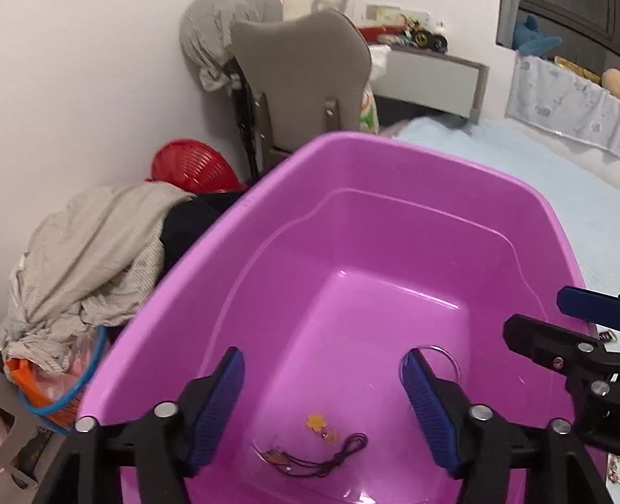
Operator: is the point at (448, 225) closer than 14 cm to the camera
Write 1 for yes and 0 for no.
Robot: 0
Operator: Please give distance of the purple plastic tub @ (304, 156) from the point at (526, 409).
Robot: 27.5 cm
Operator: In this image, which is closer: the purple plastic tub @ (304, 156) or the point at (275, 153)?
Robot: the purple plastic tub @ (304, 156)
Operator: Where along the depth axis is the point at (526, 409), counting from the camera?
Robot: 14.7 cm
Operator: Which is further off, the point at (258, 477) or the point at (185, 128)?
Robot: the point at (185, 128)
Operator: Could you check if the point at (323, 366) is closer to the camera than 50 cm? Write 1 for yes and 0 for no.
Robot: 1
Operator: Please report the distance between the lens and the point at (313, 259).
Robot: 32.4 cm
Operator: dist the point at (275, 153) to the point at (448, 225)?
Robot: 82.0 cm
